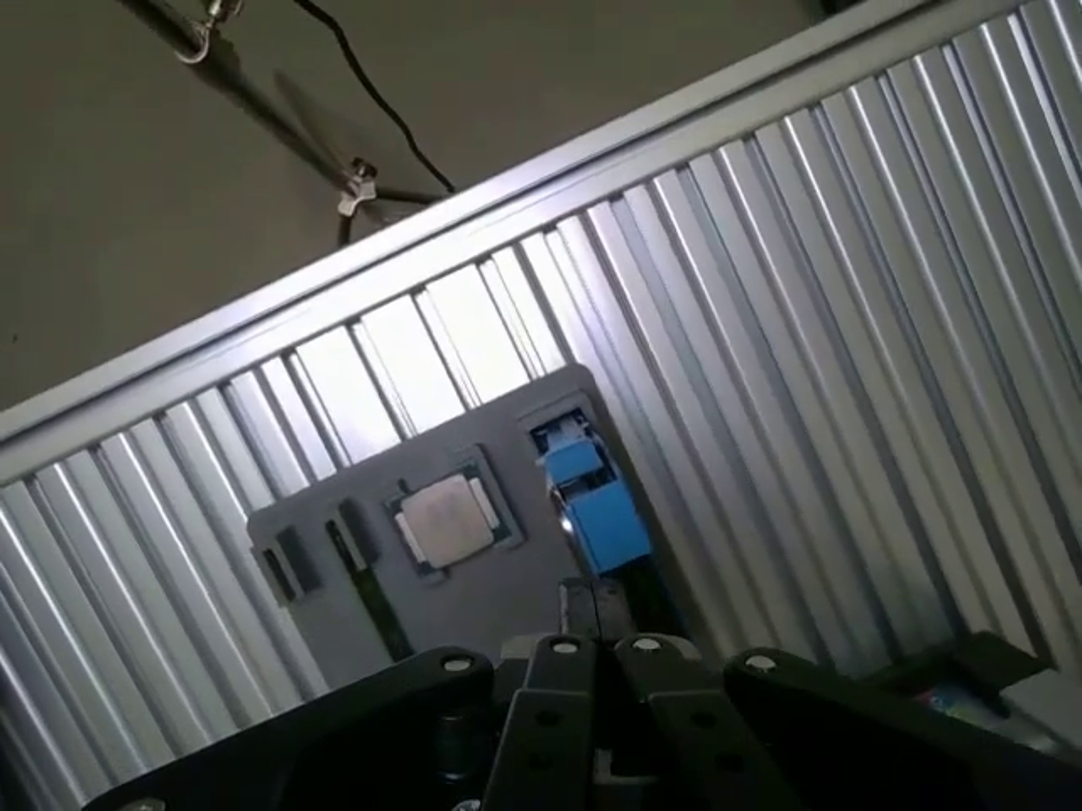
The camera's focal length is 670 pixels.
Hey, how wide's the chip seen at x=443, y=522?
1. 15.4 cm 2. 8.1 cm 3. 4.3 cm
3. 4.3 cm
please estimate depth for the chip seen at x=443, y=522
1. 23.4 cm 2. 35.2 cm 3. 53.1 cm 4. 80.0 cm
2. 35.2 cm
